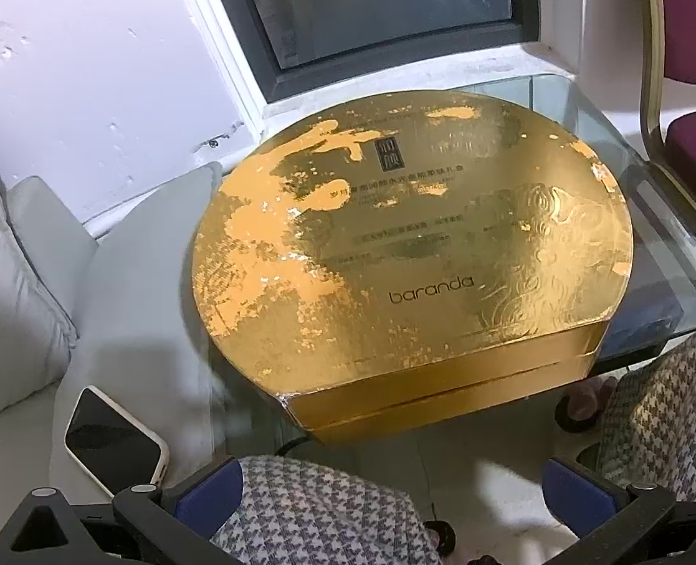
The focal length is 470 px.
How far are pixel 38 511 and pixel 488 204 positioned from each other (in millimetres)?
325

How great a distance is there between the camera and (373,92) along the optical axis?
2.190 feet

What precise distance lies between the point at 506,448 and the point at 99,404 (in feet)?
1.853

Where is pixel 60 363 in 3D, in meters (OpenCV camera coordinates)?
(-0.395, 0.094, 0.539)

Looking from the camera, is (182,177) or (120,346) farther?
(182,177)

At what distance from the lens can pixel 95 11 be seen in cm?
43.8

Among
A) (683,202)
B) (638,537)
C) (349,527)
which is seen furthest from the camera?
(683,202)

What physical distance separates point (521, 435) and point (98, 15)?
2.748 feet

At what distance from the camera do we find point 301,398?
278mm

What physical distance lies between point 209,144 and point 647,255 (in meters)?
0.580

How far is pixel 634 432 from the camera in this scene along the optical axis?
12.43 inches

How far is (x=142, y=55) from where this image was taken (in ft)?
1.653

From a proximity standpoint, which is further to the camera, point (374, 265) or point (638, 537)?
point (374, 265)

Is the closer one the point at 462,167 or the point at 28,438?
the point at 462,167

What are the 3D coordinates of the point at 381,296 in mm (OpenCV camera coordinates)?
(22, 9, 301)

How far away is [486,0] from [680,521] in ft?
2.565

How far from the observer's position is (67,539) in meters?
0.063

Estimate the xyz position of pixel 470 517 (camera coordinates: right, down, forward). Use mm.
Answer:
(175, 341, 600)

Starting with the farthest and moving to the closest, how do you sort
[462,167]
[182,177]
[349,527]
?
[182,177] > [462,167] > [349,527]

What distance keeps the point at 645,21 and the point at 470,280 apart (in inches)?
19.33

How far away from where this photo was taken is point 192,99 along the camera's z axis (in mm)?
572

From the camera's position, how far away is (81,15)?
17.15 inches

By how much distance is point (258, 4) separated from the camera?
595mm
